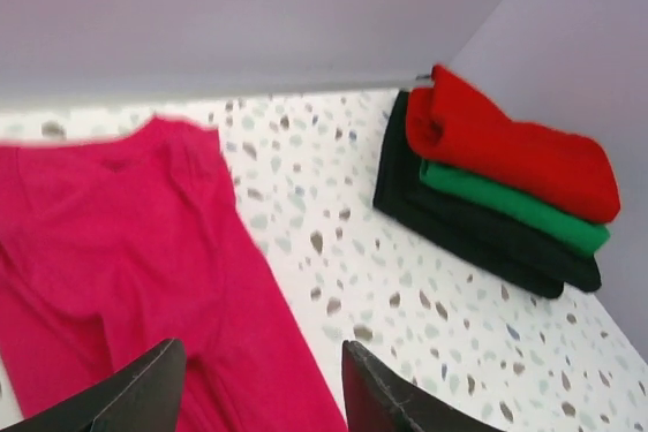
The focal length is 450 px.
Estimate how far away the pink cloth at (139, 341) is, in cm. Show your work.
Physical size ~ 20.8 cm
Endpoints: (18, 395), (274, 282)
Size in pixels = sqrt((274 - 18)**2 + (395 - 282)**2) = 280 px
Depth = focal length * physical size / size in pixels = 450 * 20.8 / 280 = 33.4 cm
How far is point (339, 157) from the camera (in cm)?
53.6
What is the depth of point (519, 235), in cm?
50.3
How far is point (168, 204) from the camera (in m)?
0.384
